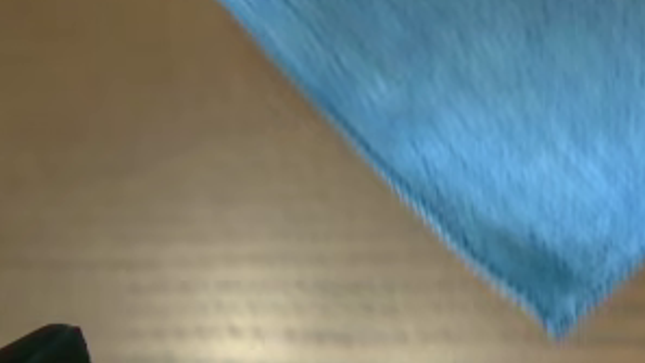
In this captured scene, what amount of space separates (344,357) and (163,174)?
7.4 cm

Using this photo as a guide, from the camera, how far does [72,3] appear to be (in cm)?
20.2

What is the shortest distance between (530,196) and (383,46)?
0.059 metres

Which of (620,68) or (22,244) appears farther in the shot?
(22,244)

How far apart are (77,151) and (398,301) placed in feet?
0.332

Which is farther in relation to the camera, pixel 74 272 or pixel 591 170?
pixel 74 272

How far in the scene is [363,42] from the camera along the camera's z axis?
19.4 cm

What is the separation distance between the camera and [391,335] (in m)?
0.209

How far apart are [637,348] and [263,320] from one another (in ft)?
0.359

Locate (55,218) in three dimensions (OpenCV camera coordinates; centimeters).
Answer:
(-7.6, 1.0, 21.4)

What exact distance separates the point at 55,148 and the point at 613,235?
161 millimetres

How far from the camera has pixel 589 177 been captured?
19.3 cm

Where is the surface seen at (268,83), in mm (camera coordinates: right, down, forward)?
(-15, -28, 199)

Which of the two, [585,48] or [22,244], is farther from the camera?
[22,244]

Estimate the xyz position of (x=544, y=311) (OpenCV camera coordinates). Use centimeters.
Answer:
(6.4, 3.8, 20.2)

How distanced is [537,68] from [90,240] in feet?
0.449

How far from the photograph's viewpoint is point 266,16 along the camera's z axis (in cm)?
19.6

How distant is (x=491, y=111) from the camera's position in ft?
0.633

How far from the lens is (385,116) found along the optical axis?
0.197 m

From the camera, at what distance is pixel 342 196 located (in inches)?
7.99

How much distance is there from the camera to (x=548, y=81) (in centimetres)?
19.0
